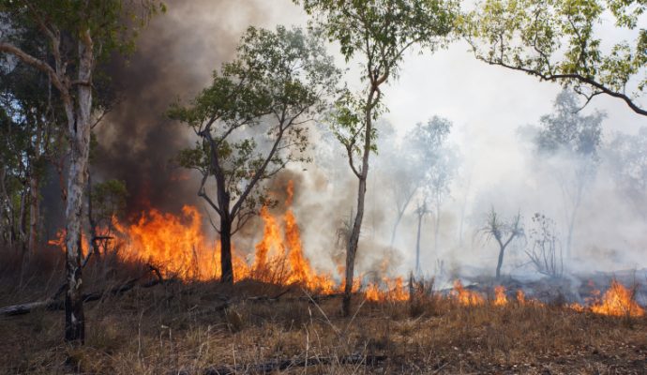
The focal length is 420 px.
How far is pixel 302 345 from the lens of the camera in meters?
7.63

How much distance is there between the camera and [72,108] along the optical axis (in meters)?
6.77

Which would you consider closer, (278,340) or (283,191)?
(278,340)

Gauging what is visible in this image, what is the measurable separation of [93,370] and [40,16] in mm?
6105

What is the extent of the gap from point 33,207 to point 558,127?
51579 millimetres

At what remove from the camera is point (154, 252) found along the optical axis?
70.5 ft

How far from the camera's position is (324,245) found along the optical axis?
48.9 meters

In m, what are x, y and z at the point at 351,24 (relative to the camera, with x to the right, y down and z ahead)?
(0.88, -5.16, 13.45)

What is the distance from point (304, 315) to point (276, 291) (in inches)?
202

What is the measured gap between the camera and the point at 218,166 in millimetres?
16500

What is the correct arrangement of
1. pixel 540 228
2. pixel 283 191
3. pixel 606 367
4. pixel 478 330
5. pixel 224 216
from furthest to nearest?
pixel 540 228, pixel 283 191, pixel 224 216, pixel 478 330, pixel 606 367

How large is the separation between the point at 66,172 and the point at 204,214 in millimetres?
11905

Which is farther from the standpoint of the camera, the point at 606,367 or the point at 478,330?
the point at 478,330

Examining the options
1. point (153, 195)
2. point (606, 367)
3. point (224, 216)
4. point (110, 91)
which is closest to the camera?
point (606, 367)

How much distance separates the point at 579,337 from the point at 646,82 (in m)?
8.27

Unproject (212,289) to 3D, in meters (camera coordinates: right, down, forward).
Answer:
(-3.53, 3.23, 13.48)

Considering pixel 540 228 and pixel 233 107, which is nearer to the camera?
pixel 233 107

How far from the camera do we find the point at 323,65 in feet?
59.6

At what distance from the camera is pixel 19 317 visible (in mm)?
8328

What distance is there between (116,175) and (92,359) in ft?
79.0

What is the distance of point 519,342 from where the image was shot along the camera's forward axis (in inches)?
328

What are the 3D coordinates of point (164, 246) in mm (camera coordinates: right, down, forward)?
(-8282, 3054, 22094)

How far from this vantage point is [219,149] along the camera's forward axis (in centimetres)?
1750
